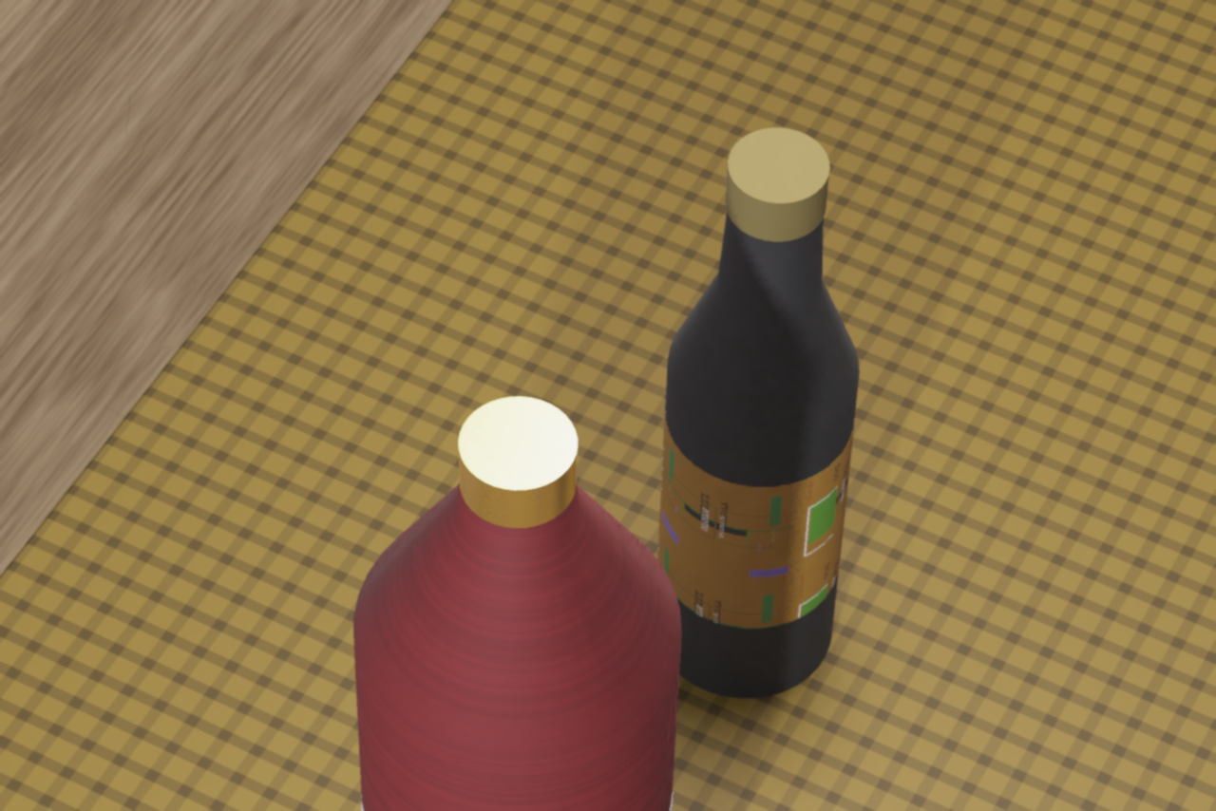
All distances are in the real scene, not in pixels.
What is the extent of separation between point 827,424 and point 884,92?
12.06 inches

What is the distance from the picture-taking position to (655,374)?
4.789ft

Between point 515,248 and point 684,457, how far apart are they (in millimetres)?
225

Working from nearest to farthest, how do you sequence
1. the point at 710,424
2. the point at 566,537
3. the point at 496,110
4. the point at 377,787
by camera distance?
the point at 566,537 → the point at 377,787 → the point at 710,424 → the point at 496,110

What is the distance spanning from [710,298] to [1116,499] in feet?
0.767

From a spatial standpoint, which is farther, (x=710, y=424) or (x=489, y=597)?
(x=710, y=424)

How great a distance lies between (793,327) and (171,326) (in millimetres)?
1191

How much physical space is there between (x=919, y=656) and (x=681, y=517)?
0.387 ft

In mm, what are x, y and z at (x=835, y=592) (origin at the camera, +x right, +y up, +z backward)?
(75, -62, -1363)

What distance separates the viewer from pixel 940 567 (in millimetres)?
1409

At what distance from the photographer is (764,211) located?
1.206 metres

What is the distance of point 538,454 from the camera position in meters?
1.040

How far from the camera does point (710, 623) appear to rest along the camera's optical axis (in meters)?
1.345

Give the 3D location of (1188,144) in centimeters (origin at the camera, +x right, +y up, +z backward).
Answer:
(21.6, 9.7, -153.4)

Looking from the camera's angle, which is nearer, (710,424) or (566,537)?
(566,537)

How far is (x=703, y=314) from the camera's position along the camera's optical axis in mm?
1260

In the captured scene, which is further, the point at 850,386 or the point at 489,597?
the point at 850,386

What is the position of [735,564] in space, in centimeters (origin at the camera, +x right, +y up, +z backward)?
(4.1, -5.1, -131.6)

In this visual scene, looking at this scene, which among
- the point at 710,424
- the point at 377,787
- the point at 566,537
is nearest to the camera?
the point at 566,537

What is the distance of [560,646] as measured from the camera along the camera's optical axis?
41.93 inches

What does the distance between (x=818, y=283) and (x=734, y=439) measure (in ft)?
0.191

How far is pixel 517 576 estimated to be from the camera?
3.461ft

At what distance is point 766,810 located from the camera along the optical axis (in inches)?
52.95
